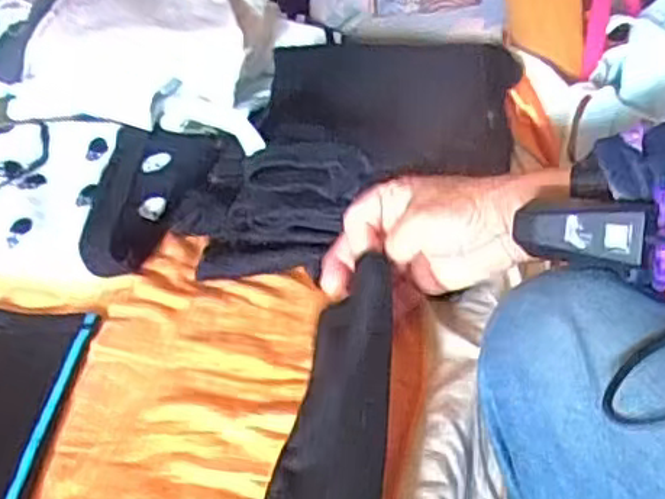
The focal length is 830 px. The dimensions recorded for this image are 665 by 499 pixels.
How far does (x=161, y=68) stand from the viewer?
73.8 centimetres

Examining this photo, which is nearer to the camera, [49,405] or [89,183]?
[49,405]

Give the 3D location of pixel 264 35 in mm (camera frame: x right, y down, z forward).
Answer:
(-64, -204, 811)

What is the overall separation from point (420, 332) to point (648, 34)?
35.4 centimetres

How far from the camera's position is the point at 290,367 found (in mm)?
547

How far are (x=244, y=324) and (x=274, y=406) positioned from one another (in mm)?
88

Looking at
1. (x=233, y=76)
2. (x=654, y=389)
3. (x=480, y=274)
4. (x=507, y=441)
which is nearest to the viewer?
(x=654, y=389)

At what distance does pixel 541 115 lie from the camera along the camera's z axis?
28.96 inches

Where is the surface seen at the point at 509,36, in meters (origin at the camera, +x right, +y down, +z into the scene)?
(0.165, -0.199, 0.769)

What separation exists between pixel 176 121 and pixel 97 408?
305 millimetres

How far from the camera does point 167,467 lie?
49.9cm

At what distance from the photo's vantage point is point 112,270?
0.638 m

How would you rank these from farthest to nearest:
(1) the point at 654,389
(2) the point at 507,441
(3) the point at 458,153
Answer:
1. (3) the point at 458,153
2. (2) the point at 507,441
3. (1) the point at 654,389

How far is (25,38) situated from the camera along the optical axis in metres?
0.755

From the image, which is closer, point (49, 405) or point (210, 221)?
point (49, 405)

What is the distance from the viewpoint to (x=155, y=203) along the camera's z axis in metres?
0.688

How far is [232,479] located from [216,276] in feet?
0.606

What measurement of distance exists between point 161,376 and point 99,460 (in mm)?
70

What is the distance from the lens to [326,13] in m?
0.876

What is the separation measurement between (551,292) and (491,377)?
0.058 m

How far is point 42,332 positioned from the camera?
0.607 metres

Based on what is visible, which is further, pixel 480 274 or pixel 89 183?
pixel 89 183

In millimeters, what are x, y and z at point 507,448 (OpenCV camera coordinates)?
(97, 111, 455)
